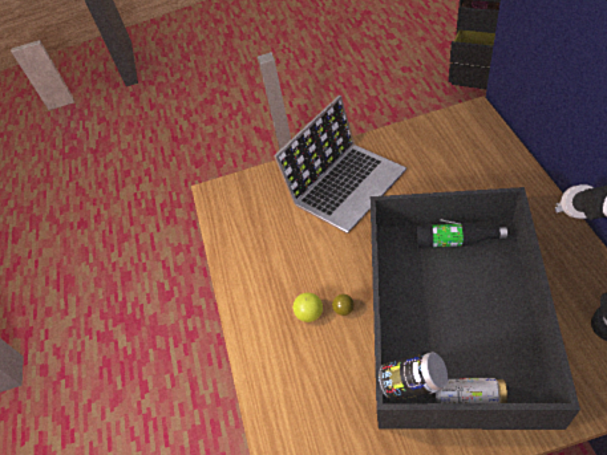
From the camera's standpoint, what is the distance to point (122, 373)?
229.3 centimetres

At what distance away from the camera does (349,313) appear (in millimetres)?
1396

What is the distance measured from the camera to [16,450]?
2139 millimetres

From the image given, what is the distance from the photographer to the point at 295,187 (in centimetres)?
164.8

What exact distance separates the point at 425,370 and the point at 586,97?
31.80 inches

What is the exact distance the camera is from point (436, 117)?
1840 millimetres

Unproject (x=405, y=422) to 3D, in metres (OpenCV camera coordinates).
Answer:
(0.224, 0.427, 1.176)

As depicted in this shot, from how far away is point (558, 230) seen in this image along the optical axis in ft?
4.891

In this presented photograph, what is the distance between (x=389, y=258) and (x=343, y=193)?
276 mm

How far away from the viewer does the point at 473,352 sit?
130.0cm

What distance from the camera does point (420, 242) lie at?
1.475 m

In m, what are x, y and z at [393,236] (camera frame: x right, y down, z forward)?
(0.255, 0.027, 1.551)

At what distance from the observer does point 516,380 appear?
124.3cm

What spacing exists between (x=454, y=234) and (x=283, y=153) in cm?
52.4

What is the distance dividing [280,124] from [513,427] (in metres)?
1.850

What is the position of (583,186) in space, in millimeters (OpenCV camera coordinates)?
(669, -97, 1325)
